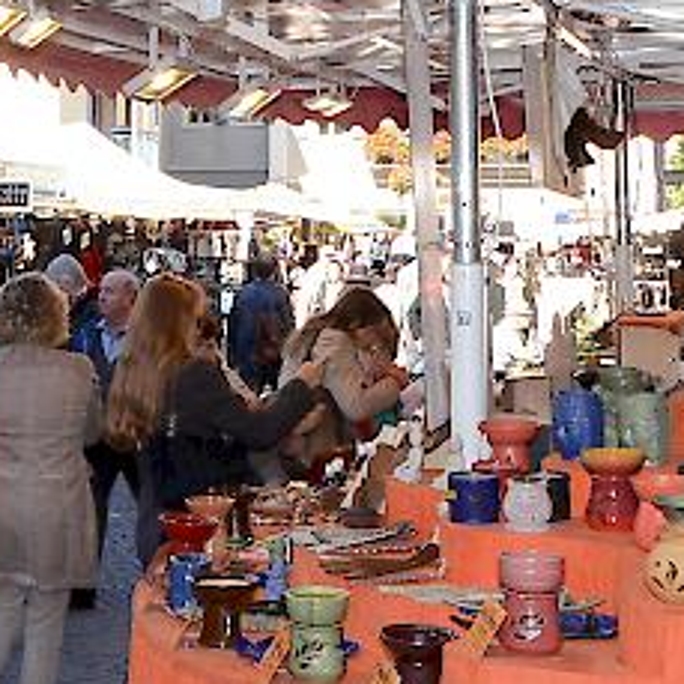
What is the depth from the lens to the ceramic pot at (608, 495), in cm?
435.2
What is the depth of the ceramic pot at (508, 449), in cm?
450.8
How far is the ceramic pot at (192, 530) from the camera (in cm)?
549.6
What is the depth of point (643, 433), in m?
4.758
